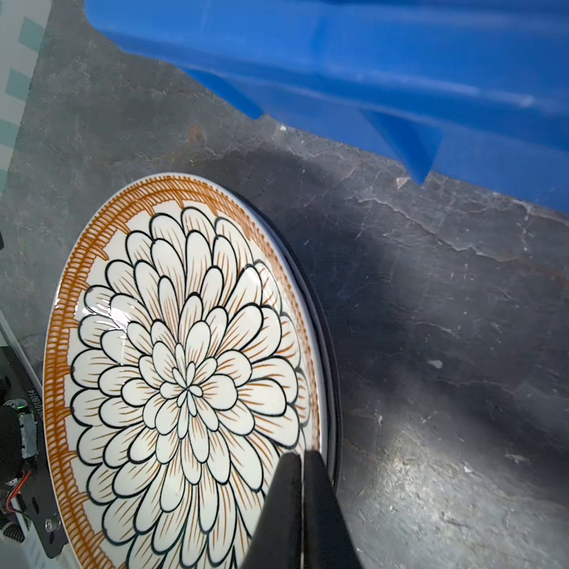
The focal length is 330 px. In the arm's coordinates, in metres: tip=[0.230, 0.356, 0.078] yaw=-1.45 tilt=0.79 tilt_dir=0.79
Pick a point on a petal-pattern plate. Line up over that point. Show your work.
Petal-pattern plate: at (189, 379)
Spot straight below the gripper: (376, 421)
Error right in the image ≈ -0.106 m
Error up in the image ≈ 0.012 m
Image right, in the arm's axes = (cos(yaw), sin(yaw)) = (cos(-1.45), sin(-1.45)) = (0.121, -0.993)
Image up, in the arm's axes = (-sin(yaw), cos(yaw)) = (0.993, 0.121)
Move = error right × image right + error up × image up = -0.106 × (0.121, -0.993) + 0.012 × (0.993, 0.121) = (-0.001, 0.107) m
Target = tip + move = (0.230, 0.356) + (-0.001, 0.107) = (0.229, 0.463) m
Length of the move = √((-0.001)² + 0.107²) = 0.107 m
Lined up before the move (within 0.02 m)? 0.107 ≥ 0.02, so no
